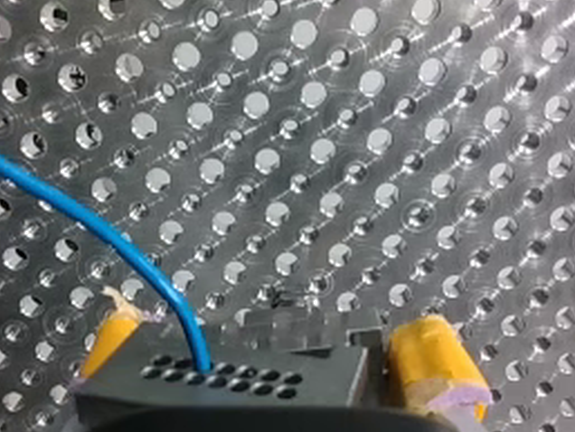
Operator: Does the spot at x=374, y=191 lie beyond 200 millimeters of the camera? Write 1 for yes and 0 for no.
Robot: 1
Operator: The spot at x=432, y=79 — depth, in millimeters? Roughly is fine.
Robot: 233 millimeters.
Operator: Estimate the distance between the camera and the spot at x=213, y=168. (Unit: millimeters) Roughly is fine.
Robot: 241 millimeters.
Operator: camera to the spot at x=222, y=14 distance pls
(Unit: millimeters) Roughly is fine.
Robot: 226 millimeters.
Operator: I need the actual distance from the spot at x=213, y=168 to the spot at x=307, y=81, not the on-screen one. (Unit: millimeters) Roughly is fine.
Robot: 45 millimeters.
